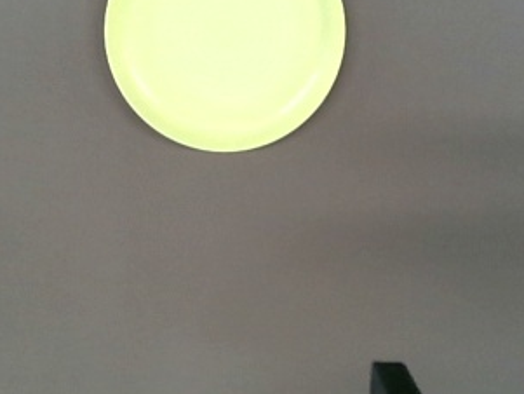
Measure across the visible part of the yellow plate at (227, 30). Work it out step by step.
Physical size ≈ 18.7 cm
Edges: (105, 31), (347, 31)
Apparent size = 347 − 105 = 242 px
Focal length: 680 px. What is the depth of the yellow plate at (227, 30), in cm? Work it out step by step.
Distance = focal length × physical size ÷ apparent size = 680 × 18.7 ÷ 242 = 52.5 cm
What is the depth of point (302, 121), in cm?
53.7
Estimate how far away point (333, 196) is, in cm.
56.3
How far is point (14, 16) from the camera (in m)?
0.535
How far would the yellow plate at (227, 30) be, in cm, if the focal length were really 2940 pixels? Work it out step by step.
Distance = focal length × physical size ÷ apparent size = 2940 × 18.7 ÷ 242 = 227.2 cm
